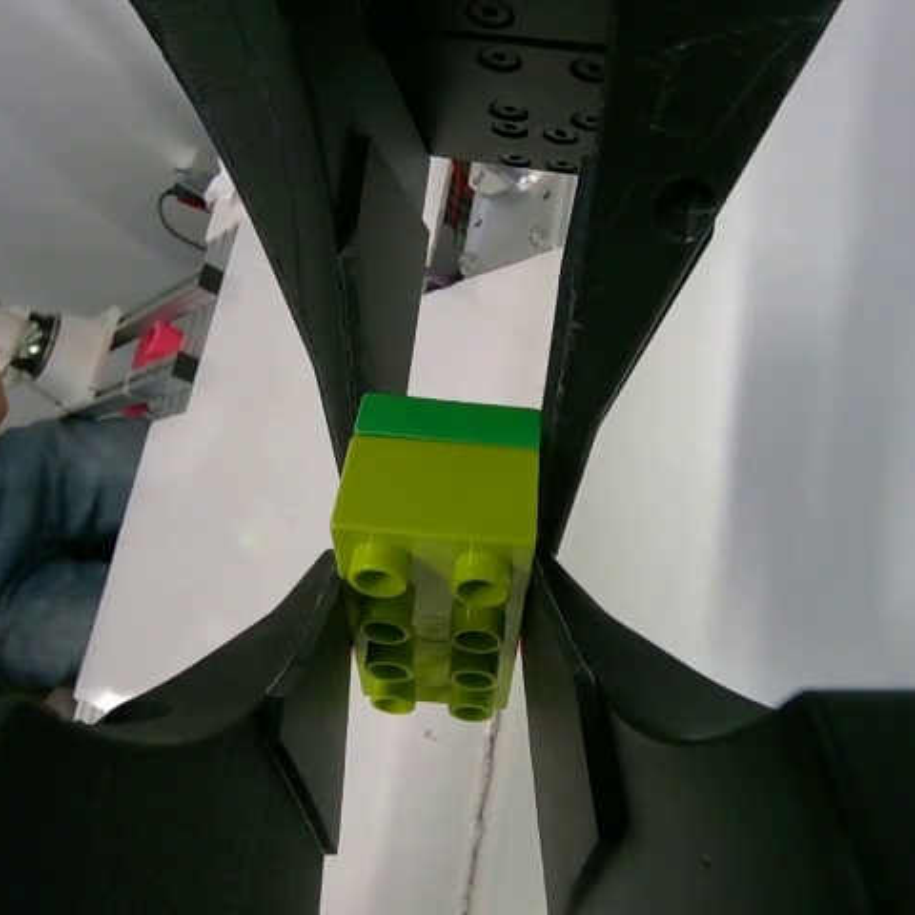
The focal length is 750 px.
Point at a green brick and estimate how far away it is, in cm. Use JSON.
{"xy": [387, 414], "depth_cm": 12.8}
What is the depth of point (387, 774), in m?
0.417
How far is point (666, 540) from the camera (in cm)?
34.0
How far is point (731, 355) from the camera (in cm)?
34.4
